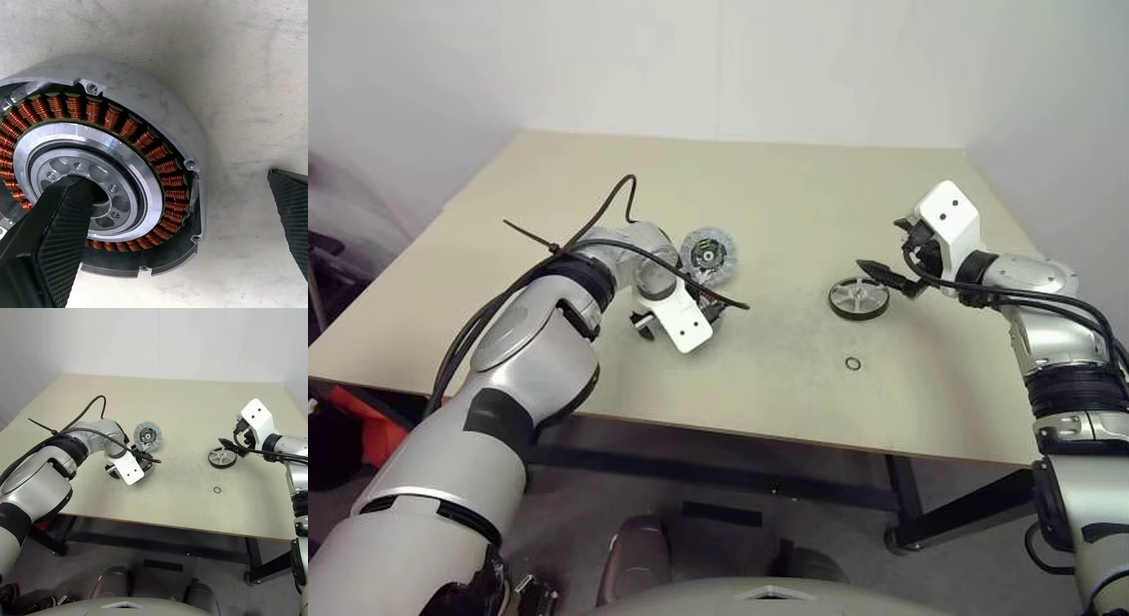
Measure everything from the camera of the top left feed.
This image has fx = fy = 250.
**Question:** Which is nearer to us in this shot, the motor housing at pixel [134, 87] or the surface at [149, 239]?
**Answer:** Of the motor housing at pixel [134, 87] and the surface at [149, 239], the shallower in depth is the motor housing at pixel [134, 87].

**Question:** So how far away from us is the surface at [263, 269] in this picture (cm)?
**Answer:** From where the picture was taken, the surface at [263, 269] is about 13.9 cm away.

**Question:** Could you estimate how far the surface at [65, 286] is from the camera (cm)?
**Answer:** Seen from the camera, the surface at [65, 286] lies at a depth of 7.2 cm.

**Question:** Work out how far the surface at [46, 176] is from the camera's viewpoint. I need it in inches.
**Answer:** In camera coordinates, the surface at [46, 176] has a depth of 3.6 in.

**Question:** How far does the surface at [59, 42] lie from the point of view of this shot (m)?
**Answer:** The distance from the camera to the surface at [59, 42] is 0.091 m.

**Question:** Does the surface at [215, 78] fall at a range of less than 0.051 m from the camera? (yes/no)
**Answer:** No

